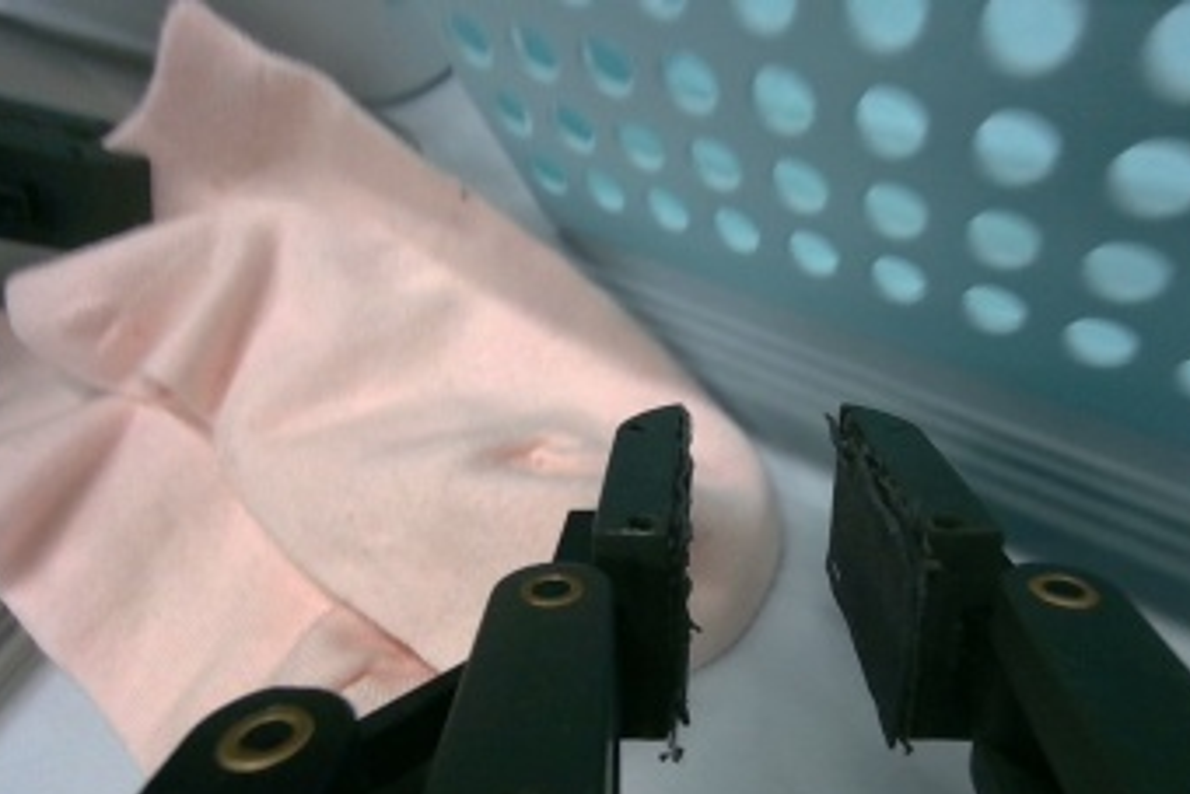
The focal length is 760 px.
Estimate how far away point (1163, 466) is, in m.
0.116
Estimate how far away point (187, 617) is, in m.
0.127
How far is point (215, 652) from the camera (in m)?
0.120
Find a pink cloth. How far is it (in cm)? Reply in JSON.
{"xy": [316, 383], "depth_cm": 14.0}
